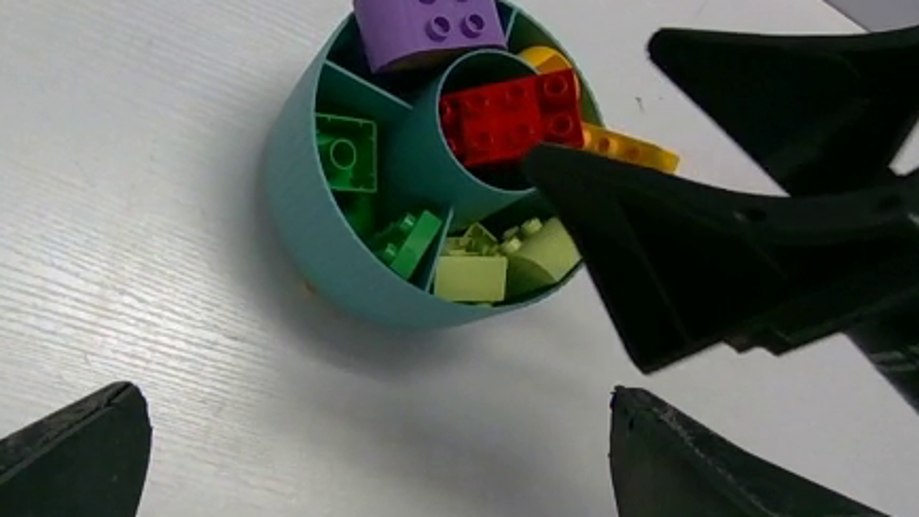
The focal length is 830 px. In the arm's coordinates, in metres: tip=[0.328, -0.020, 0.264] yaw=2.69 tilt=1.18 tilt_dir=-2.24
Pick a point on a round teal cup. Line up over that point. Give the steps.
Round teal cup: pixel (358, 278)
Spot straight below the gripper: (137, 470)
Error right in the picture ≈ 0.072 m
Error up in the picture ≈ 0.077 m
Picture right, in the arm's axes = (cos(yaw), sin(yaw)) = (cos(2.69), sin(2.69)) = (-0.900, 0.436)
Picture up, in the arm's axes = (-sin(yaw), cos(yaw)) = (-0.436, -0.900)
Move = error right × picture right + error up × picture up = 0.072 × (-0.900, 0.436) + 0.077 × (-0.436, -0.900) = (-0.098, -0.038) m
New position = tip + move = (0.328, -0.020) + (-0.098, -0.038) = (0.230, -0.058) m
Length of the move = √((-0.098)² + (-0.038)²) = 0.105 m
Lined up before the move (within 0.02 m)? 0.105 ≥ 0.02, so no
